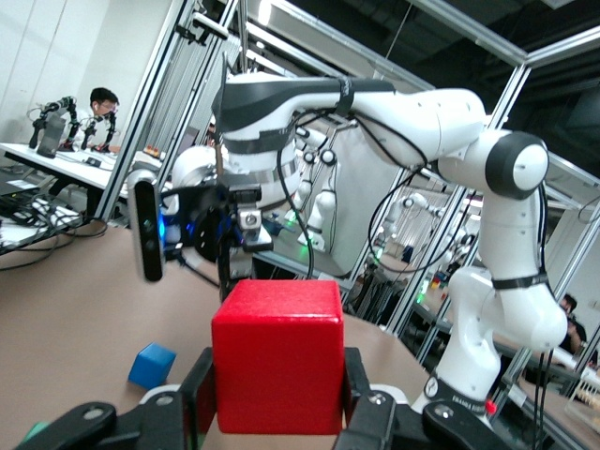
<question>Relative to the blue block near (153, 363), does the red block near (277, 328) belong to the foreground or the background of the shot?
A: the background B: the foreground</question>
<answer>B</answer>
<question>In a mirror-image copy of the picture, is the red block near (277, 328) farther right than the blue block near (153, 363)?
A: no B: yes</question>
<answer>A</answer>
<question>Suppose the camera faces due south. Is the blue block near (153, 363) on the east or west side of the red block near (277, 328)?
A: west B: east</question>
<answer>B</answer>
